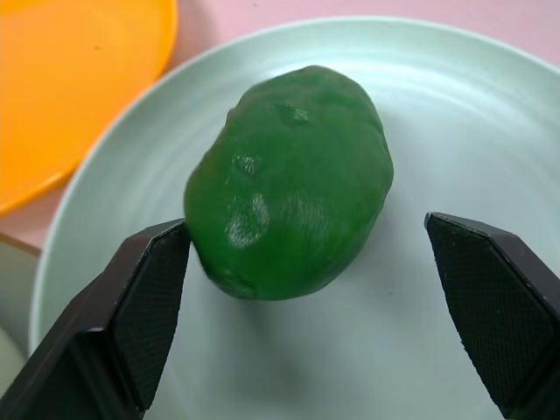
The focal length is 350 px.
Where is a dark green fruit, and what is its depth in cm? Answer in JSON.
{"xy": [289, 184], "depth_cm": 7.9}
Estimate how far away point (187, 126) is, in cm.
14.3
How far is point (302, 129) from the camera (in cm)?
8.7
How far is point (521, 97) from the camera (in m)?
0.14
